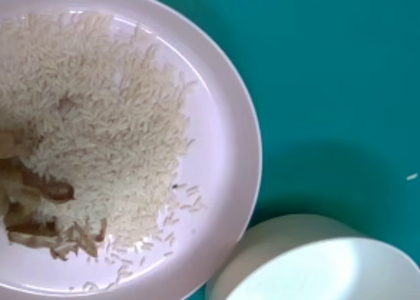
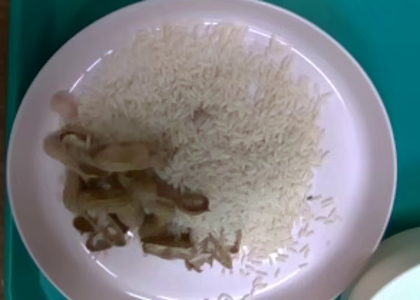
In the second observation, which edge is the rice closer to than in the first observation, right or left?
right
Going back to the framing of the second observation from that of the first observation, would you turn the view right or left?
left
